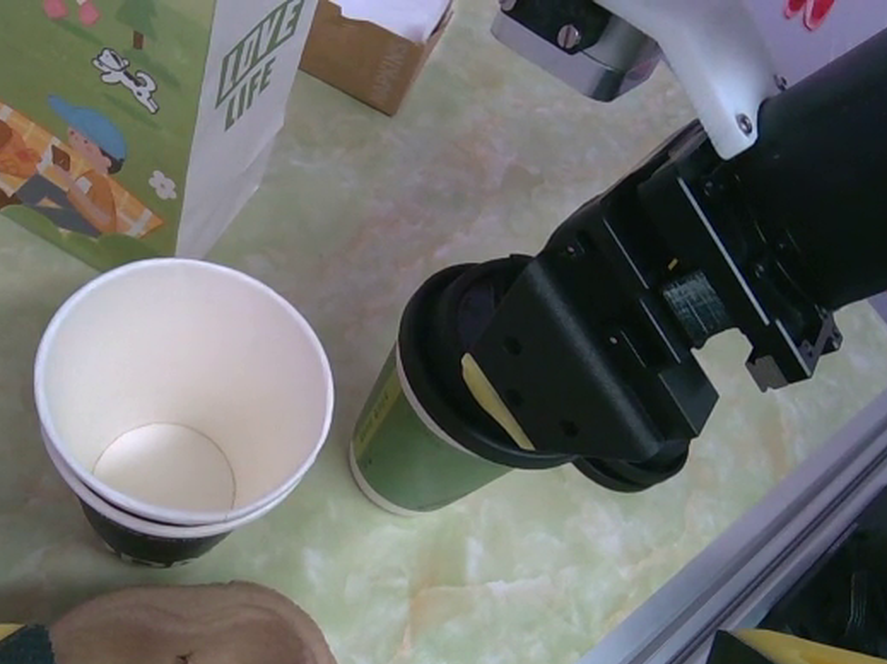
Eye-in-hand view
[request] After flipping this image so left swaps with right, is the takeout coffee cup seen at [182, 393] on the left or right?
Options: right | left
[reply] right
[request] With x increasing toward the image's left edge, which of the takeout coffee cup seen at [182, 393] or the green paper cup seen at [412, 453] has the smaller x?
Options: the takeout coffee cup | the green paper cup
[reply] the green paper cup
